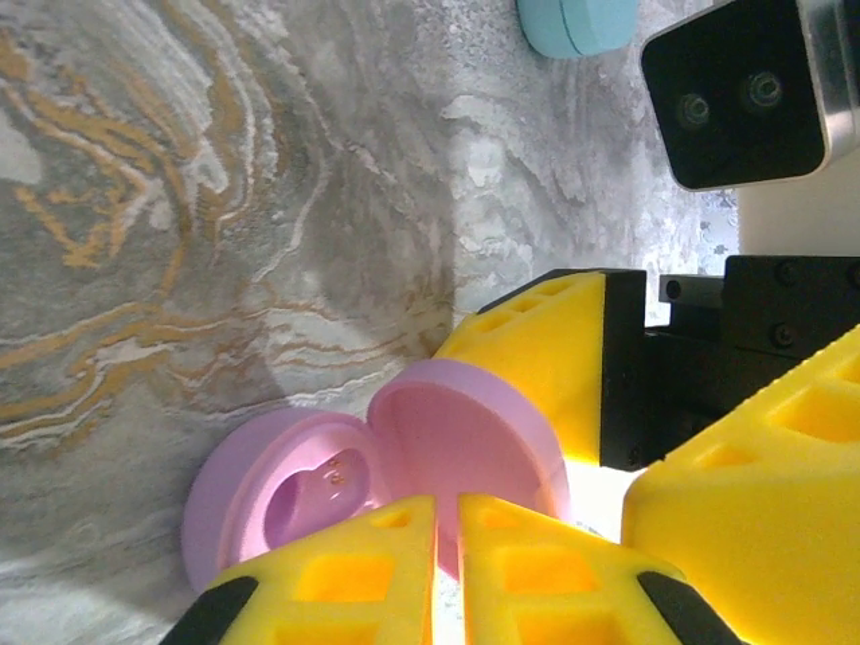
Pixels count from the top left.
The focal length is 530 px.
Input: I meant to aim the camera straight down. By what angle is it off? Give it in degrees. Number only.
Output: 56
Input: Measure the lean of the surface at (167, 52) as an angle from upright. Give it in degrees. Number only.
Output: 90
